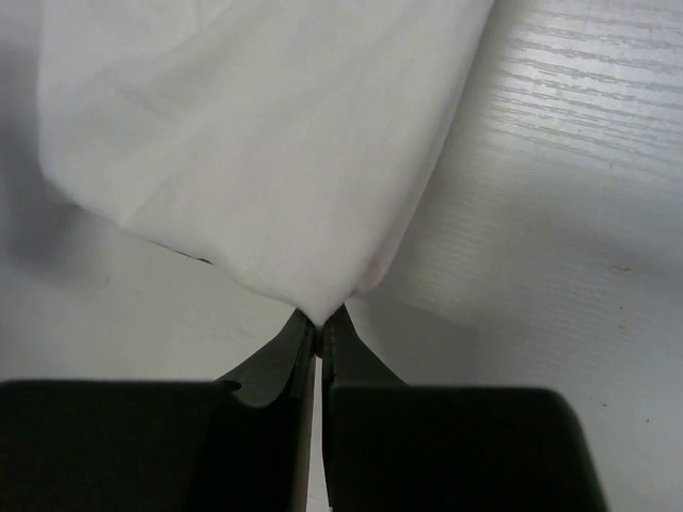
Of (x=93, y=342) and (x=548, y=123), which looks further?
(x=93, y=342)

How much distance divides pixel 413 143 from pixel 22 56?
243 mm

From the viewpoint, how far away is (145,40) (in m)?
0.20

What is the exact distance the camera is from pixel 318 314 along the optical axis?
125 millimetres

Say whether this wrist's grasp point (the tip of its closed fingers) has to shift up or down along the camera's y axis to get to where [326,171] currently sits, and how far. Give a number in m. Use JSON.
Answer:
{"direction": "up", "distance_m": 0.055}

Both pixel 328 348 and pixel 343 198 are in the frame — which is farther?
pixel 343 198

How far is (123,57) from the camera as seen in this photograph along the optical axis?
206 mm

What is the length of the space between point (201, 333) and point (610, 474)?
200mm

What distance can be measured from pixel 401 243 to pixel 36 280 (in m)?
0.26

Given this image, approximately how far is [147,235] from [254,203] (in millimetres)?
65

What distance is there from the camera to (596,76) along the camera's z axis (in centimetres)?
13.4

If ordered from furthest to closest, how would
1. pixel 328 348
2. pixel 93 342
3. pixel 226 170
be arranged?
pixel 93 342 > pixel 226 170 > pixel 328 348

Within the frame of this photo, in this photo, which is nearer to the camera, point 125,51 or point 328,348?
point 328,348

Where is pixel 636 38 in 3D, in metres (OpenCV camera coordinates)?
(0.091, -0.069, 0.128)

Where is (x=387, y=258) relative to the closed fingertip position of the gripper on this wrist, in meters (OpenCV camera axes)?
(0.025, -0.018, 0.022)

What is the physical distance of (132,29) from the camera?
0.20 meters

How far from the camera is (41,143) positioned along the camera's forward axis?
0.756 feet

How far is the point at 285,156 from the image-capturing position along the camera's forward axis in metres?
0.18

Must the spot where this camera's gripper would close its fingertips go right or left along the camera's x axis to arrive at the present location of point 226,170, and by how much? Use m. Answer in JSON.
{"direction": "left", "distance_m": 0.047}

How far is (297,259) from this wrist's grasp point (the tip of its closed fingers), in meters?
0.03

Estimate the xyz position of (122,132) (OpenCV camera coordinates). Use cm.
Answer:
(-11.3, -6.7, 21.3)

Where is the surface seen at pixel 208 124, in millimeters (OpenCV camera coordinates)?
(-62, -65, 195)

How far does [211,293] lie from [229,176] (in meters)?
0.07

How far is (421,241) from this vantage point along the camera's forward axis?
0.17 m

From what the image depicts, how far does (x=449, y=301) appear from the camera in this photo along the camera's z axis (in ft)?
0.56

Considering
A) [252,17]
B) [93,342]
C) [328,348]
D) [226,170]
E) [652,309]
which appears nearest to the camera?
[328,348]
